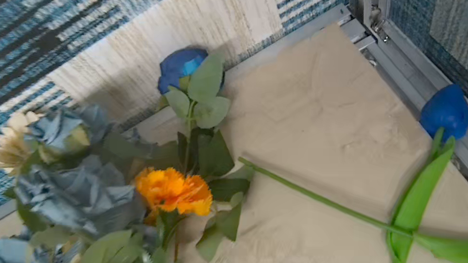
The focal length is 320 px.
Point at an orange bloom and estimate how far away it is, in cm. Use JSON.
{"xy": [172, 191], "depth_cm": 27.1}
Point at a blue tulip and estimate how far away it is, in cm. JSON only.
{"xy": [444, 111], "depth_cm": 26.7}
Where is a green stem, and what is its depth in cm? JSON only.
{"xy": [377, 223], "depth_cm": 26.2}
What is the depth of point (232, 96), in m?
0.372
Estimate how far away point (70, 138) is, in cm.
28.7
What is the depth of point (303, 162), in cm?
31.0
